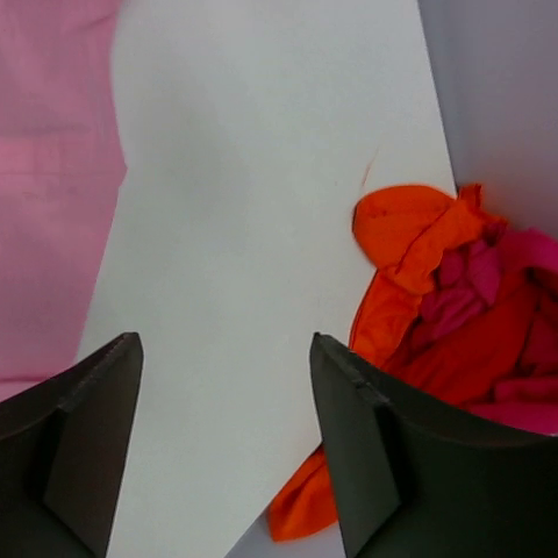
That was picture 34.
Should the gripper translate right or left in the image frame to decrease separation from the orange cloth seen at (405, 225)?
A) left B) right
B
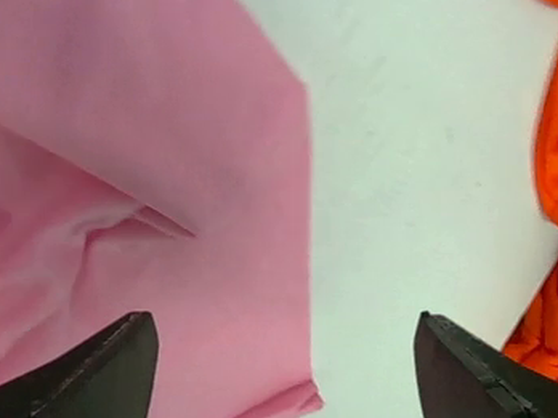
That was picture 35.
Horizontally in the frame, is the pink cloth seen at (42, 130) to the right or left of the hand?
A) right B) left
B
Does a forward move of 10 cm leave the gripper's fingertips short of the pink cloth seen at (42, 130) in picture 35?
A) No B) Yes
A
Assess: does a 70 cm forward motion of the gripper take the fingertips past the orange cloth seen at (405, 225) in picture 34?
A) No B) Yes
B
